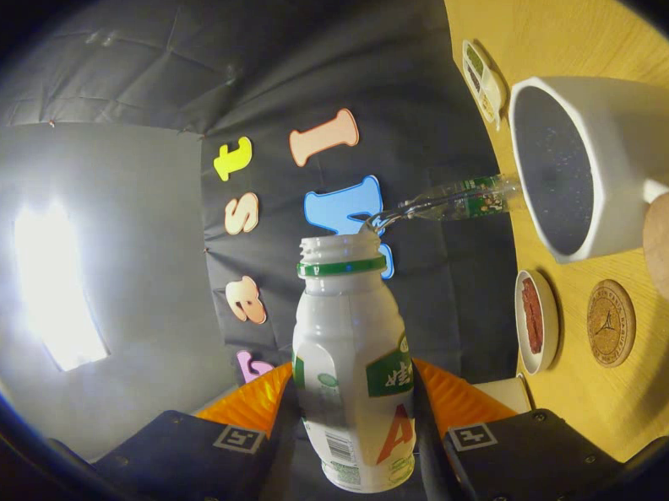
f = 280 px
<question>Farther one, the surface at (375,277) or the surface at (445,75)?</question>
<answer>The surface at (445,75) is the more distant one.</answer>
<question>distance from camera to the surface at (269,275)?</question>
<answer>I'd estimate 1083 millimetres.</answer>
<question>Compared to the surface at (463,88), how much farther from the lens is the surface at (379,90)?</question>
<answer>The gap is 121 millimetres.</answer>
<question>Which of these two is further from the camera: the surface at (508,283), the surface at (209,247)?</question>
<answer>Looks like the surface at (209,247).</answer>
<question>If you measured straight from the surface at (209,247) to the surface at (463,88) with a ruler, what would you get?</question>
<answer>1309 millimetres or so.</answer>
